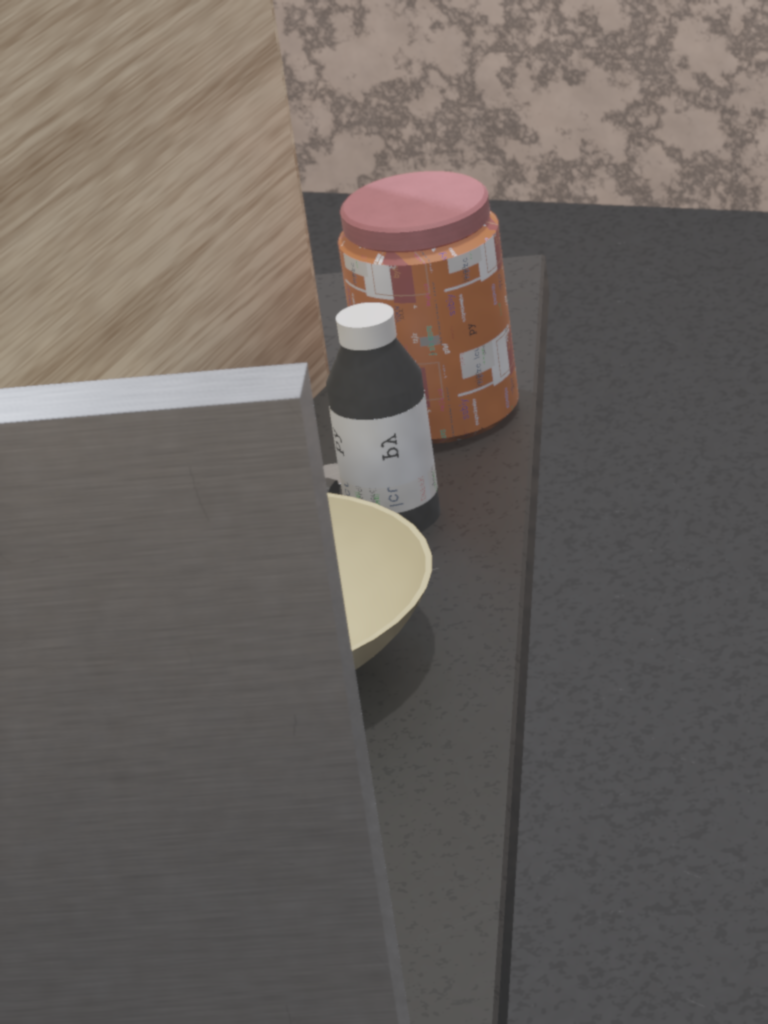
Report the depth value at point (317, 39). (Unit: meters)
4.15
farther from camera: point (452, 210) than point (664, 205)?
No
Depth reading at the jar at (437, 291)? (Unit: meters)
1.63
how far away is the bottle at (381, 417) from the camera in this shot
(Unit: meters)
1.55
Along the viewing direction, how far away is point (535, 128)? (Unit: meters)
4.08
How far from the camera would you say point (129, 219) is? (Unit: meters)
1.54
